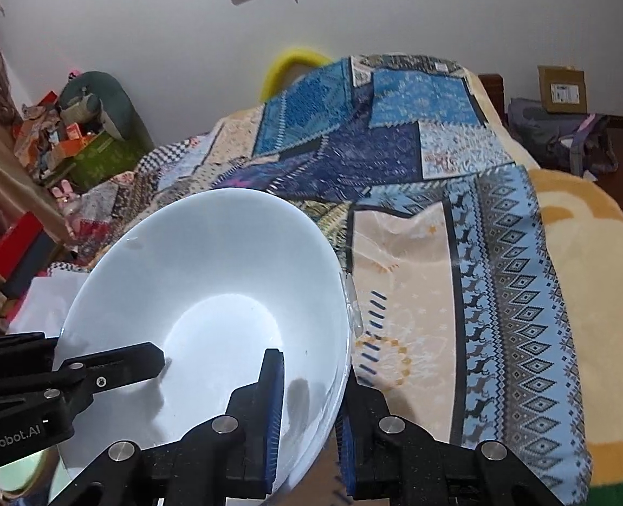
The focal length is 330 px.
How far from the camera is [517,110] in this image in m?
1.161

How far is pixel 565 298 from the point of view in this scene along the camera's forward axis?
19.4 cm

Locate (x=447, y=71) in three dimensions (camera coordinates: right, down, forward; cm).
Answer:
(29.0, -39.5, 60.1)

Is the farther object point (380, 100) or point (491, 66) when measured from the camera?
point (491, 66)

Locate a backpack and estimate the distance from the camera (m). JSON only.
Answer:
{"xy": [561, 138], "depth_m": 0.992}

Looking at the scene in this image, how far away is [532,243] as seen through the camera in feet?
0.760

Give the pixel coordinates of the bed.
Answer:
(599, 301)

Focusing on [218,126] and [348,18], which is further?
[348,18]

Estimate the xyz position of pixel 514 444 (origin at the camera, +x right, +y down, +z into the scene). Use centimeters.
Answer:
(12.5, 11.2, 15.0)

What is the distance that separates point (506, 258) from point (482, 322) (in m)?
0.062

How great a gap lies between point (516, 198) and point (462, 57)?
4.506 feet

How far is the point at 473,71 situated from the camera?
1.247 metres

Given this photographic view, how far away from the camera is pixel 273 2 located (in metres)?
1.149

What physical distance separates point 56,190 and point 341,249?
1.160 meters

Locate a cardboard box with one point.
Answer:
[561,90]

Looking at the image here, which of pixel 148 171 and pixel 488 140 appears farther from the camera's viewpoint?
pixel 148 171

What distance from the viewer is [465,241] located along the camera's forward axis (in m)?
0.276

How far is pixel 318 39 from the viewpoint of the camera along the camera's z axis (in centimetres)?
126.6

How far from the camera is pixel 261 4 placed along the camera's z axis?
1160mm

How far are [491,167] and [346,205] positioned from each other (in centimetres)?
21.3
